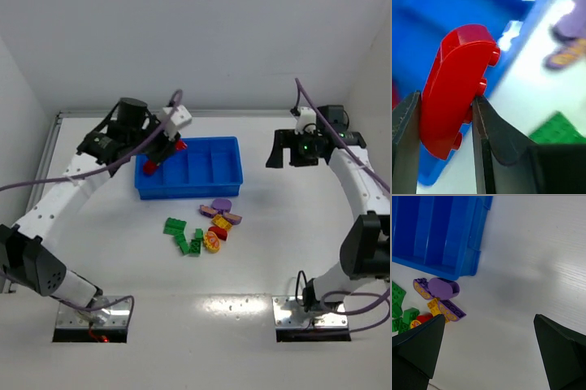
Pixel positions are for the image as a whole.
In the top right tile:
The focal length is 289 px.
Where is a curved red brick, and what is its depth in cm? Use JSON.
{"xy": [459, 70], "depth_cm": 12.7}
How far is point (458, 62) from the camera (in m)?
0.125
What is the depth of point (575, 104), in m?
0.388
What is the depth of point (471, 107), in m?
0.136
